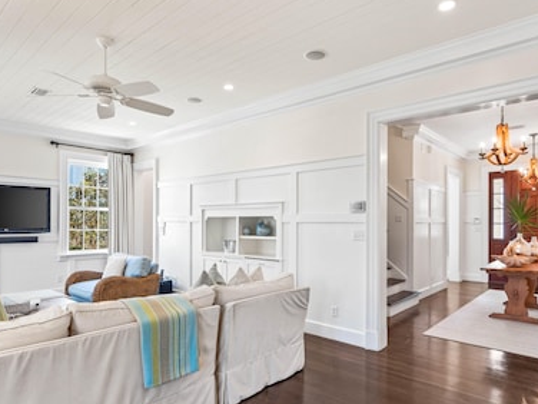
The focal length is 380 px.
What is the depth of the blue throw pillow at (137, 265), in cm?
512.9
